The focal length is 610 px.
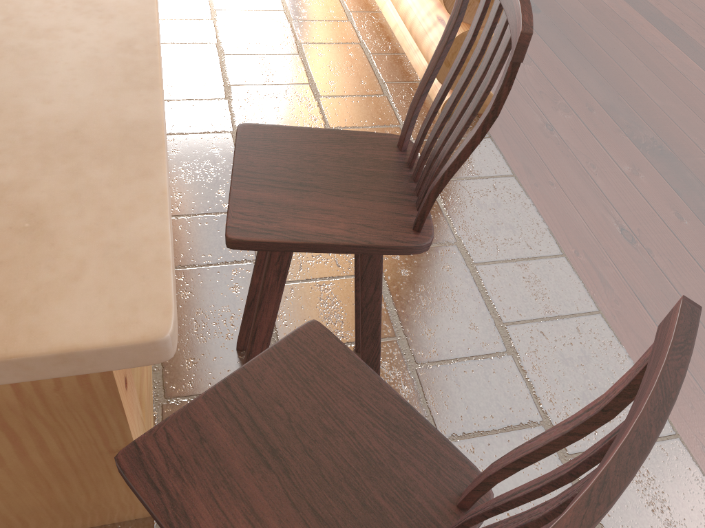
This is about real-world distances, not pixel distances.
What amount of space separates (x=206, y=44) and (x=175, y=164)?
3.45ft

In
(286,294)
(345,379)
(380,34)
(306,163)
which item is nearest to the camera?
(345,379)

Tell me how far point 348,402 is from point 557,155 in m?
2.41

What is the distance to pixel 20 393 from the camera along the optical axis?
111cm

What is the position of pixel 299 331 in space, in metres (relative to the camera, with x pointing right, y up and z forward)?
(-0.09, -0.12, 1.05)

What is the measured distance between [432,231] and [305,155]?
1.14 feet

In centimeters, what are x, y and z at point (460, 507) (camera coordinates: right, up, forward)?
(15, -35, 87)

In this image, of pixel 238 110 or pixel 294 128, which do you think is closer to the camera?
pixel 294 128

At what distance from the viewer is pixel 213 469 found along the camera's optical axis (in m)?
0.87

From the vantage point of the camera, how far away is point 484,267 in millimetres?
2424

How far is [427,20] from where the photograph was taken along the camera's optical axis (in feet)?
9.96

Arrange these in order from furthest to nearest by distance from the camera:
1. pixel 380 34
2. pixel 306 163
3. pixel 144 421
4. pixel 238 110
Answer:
pixel 380 34, pixel 238 110, pixel 144 421, pixel 306 163

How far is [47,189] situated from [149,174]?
102 millimetres

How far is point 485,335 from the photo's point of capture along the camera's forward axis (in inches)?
86.2

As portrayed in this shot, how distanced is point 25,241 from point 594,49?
4002mm

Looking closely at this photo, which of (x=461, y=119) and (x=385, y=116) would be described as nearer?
(x=461, y=119)

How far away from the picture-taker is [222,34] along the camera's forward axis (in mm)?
3425

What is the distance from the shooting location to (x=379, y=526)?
842mm

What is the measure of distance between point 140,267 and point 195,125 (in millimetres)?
2386

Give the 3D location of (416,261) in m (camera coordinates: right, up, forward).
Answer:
(0.25, 0.01, 2.40)

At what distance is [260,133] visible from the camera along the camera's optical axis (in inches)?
55.8

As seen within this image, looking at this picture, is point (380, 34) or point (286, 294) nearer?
point (286, 294)

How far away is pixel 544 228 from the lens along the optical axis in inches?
103
